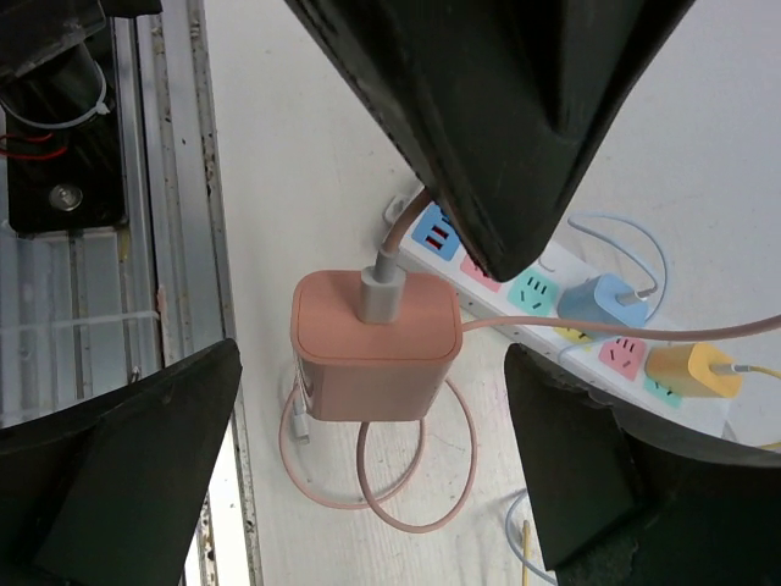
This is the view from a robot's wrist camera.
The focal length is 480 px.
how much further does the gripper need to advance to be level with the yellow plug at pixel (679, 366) 9.4 cm along the approach axis.
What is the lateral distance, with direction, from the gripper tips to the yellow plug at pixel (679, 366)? My estimate is 20.8 cm right.
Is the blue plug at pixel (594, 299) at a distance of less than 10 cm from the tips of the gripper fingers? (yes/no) No.
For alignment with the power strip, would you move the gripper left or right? Right, that's it.
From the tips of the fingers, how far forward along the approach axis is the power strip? 10.8 cm from the fingertips.
